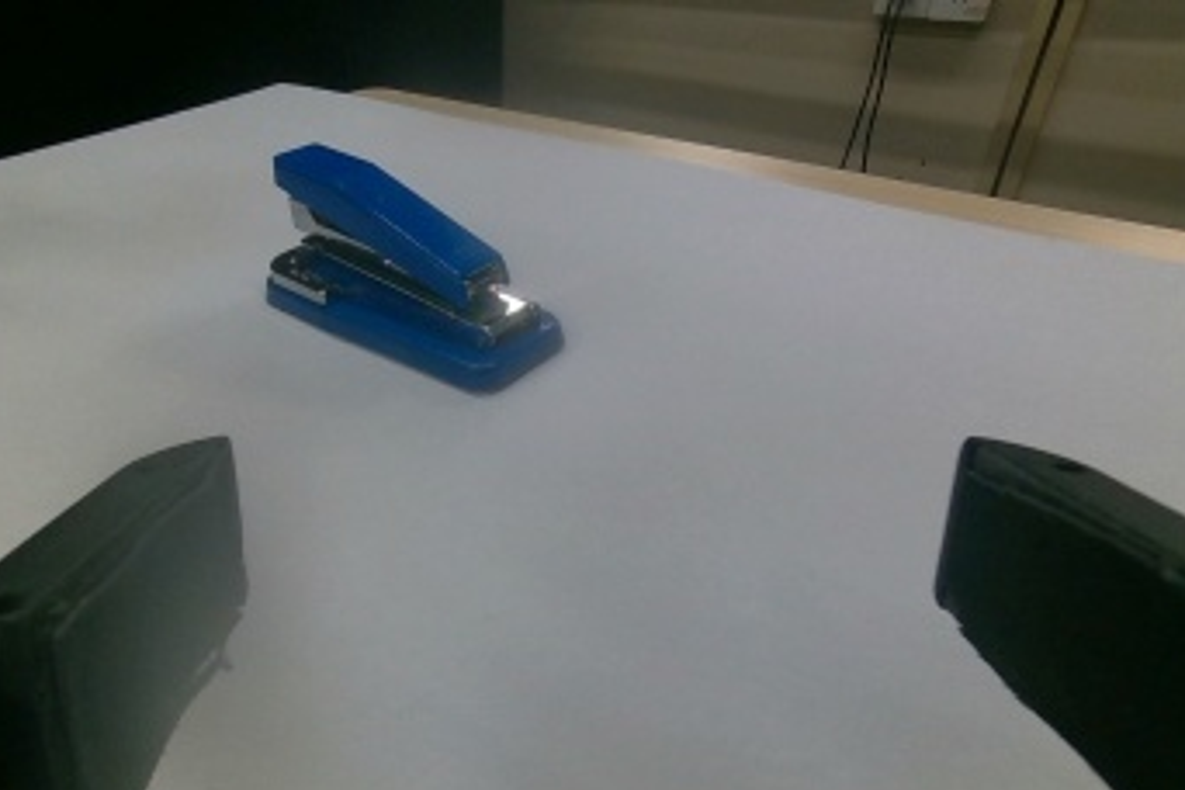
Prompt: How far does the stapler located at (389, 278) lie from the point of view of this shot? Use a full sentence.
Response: From where the picture was taken, the stapler located at (389, 278) is about 29.0 centimetres away.

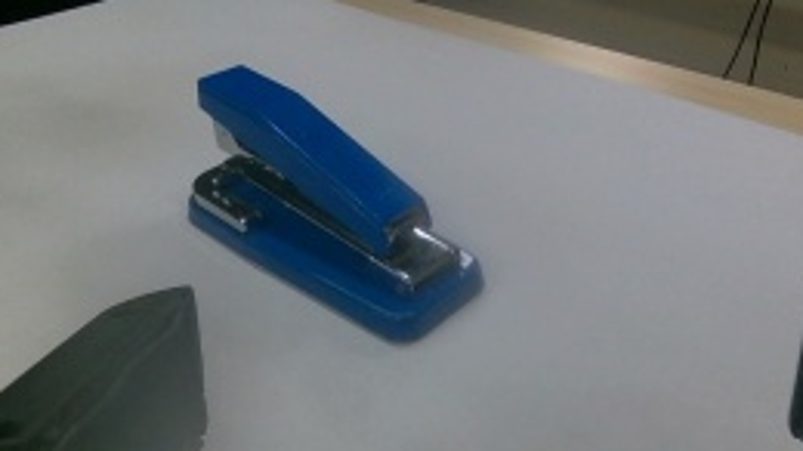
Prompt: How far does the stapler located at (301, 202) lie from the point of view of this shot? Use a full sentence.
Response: From where the picture was taken, the stapler located at (301, 202) is about 26.2 centimetres away.

